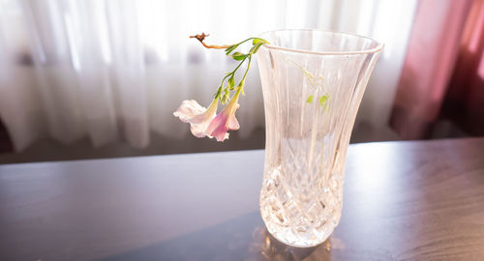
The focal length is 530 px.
how far apart the glass vase seen at column 309, row 127 and the trumpet-shaped flower seen at column 225, row 121
Answer: approximately 79mm
Quick one: depth of the point at column 40, row 190?
Answer: approximately 613mm
The point at column 394, row 213 is how far from the vase rim seen at column 347, row 52?
Answer: approximately 236mm
